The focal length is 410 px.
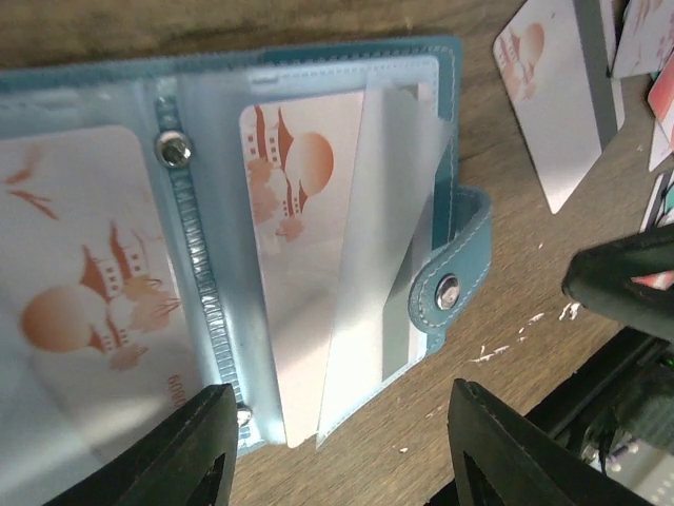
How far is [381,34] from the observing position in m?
0.10

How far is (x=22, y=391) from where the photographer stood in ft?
0.23

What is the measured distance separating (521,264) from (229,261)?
5.36 inches

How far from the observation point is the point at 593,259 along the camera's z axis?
0.357 ft

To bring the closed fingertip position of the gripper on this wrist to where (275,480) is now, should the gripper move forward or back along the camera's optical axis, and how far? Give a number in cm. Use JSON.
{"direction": "forward", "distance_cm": 4.1}

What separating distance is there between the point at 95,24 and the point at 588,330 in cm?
28.1

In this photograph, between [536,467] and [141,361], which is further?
[141,361]

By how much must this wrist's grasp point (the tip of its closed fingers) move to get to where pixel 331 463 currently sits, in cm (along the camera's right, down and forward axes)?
(-0.4, 4.1, 5.6)

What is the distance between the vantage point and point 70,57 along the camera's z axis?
0.219 feet

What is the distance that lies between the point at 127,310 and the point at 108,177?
24 millimetres

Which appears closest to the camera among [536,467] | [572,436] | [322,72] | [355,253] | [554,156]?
[536,467]

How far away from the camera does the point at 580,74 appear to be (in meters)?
0.15

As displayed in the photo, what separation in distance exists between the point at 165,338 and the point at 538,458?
69mm

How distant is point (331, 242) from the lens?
0.09 meters

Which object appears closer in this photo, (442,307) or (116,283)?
(116,283)

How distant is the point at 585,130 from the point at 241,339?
15.5 centimetres

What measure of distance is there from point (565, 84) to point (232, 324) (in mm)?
139

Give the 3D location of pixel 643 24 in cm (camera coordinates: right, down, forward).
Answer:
(11.5, -8.8, 15.6)

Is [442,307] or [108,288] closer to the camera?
[108,288]

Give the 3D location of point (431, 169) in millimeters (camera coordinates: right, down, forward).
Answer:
(24, -23, 108)

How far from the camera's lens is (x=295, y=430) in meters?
0.11

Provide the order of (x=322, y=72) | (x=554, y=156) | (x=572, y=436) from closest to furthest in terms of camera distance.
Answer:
(x=322, y=72)
(x=554, y=156)
(x=572, y=436)

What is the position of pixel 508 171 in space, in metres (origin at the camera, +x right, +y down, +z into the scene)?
(0.059, -0.030, 0.145)

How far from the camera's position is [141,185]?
6.9cm

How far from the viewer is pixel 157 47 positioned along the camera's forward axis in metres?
0.07

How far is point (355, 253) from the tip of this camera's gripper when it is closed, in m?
0.04

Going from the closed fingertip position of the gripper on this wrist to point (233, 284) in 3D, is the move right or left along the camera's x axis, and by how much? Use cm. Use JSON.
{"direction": "left", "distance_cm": 2.3}
